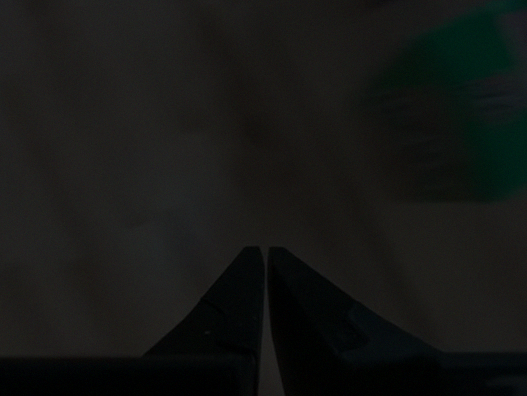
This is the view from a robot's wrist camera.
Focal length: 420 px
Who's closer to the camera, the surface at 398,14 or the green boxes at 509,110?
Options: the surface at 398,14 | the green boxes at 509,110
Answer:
the green boxes at 509,110
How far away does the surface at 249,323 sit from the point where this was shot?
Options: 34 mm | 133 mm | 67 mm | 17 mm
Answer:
67 mm
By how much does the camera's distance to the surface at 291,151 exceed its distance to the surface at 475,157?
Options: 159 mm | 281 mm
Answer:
159 mm
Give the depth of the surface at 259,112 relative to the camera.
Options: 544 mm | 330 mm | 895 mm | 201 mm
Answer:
330 mm
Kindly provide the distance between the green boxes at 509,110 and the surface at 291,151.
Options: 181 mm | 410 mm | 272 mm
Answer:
181 mm
